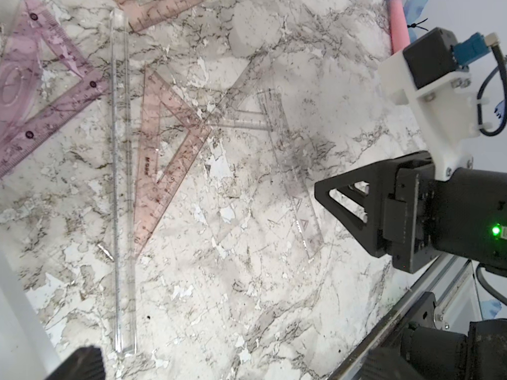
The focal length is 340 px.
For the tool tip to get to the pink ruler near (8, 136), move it 12.5cm left, 2.0cm up and 11.5cm forward.
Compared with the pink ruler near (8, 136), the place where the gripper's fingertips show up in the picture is lower.
